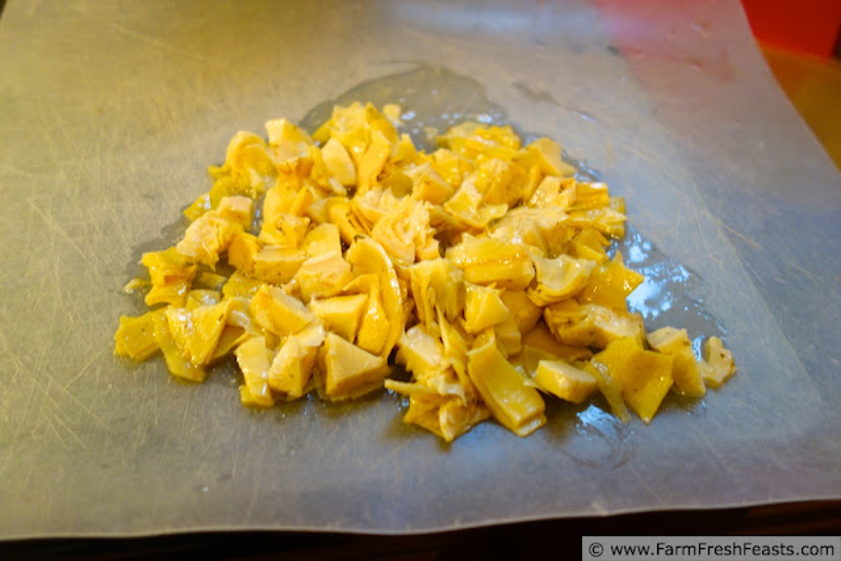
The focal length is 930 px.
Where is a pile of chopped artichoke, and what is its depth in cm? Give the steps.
Position in the image: (410, 281)
Opposite edges: (147, 255), (726, 350)
Apparent size = √((726 − 147)² + (350 − 255)²) = 587 px
True size ≈ 20.2 cm
Depth = focal length × true size ÷ apparent size = 930 × 20.2 ÷ 587 = 32.0 cm
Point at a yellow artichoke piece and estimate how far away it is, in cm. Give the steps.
Position in the image: (386, 285)
Opposite edges: (362, 235), (398, 338)
Apparent size = √((398 − 362)² + (338 − 235)²) = 109 px
True size ≈ 3.7 cm
Depth = focal length × true size ÷ apparent size = 930 × 3.7 ÷ 109 = 31.6 cm
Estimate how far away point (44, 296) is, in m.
0.32
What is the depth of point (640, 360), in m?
0.30
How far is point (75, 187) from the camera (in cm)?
36.6
